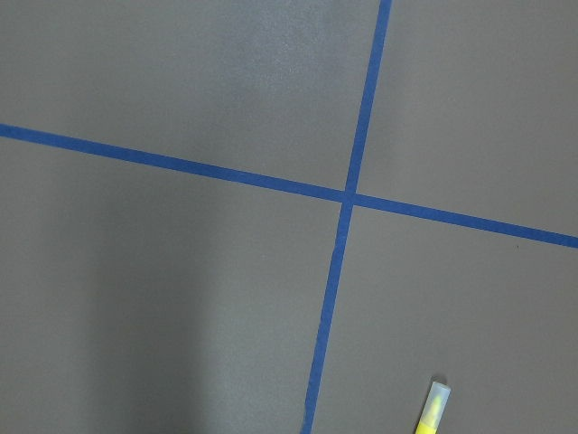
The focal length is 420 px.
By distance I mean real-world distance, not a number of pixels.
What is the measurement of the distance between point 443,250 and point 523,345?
0.379 feet

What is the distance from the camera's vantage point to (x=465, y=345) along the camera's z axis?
373 millimetres

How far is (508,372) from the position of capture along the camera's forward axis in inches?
14.82

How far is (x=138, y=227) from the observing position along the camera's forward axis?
1.134 feet

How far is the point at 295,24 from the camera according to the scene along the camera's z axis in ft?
1.172

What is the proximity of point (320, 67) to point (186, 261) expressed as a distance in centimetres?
20.1

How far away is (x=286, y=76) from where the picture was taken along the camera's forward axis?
357mm

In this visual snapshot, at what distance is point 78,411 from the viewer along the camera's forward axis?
0.342 m

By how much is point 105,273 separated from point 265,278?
13.2 centimetres

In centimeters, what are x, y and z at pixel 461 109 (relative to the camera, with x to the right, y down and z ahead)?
(15.3, -9.4, 37.1)

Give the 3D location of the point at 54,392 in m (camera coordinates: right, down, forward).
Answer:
(-0.192, 0.145, 0.340)

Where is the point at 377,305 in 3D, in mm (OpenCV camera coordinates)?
(77, 79, 365)

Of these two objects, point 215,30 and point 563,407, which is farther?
point 563,407

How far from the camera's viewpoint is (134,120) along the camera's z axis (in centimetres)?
34.5

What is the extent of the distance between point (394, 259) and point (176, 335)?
0.648 feet

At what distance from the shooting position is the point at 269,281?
356mm

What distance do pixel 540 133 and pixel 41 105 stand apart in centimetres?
43.3

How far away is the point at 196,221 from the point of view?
13.79 inches

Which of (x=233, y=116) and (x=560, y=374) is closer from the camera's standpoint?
(x=233, y=116)

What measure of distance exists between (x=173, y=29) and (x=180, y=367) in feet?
0.929
